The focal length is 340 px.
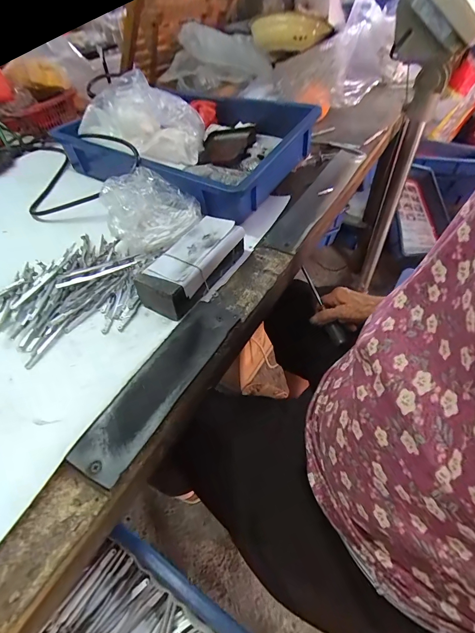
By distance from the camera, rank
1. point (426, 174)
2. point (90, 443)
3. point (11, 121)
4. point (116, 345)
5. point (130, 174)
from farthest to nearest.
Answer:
1. point (426, 174)
2. point (11, 121)
3. point (130, 174)
4. point (116, 345)
5. point (90, 443)

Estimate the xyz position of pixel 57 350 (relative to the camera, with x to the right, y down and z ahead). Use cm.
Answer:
(-20.8, 3.9, 39.2)

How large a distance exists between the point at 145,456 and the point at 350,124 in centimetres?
83.2

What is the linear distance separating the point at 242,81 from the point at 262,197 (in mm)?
447

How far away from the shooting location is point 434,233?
5.019 feet

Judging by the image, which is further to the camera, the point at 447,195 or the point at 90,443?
the point at 447,195

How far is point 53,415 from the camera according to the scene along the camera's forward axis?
33.7cm

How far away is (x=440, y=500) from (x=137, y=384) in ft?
0.86

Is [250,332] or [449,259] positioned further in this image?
[250,332]

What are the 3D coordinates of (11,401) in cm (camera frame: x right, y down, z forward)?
(-23.1, 8.7, 34.8)

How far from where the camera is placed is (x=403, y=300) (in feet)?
0.78

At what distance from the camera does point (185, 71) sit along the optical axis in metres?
0.81

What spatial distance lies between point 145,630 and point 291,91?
85.0 cm

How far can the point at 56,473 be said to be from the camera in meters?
0.30

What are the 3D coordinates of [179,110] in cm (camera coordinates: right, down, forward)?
(-9.7, -34.8, 57.4)

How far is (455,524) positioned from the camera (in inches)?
7.29

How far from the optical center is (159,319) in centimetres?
41.4

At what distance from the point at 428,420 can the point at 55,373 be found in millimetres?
355

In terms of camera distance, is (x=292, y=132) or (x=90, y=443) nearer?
(x=90, y=443)

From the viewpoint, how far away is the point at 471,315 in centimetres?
17.5

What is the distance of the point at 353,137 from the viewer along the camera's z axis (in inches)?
32.08

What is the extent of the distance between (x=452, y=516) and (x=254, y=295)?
0.972ft

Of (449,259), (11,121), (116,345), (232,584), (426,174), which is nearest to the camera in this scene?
(449,259)
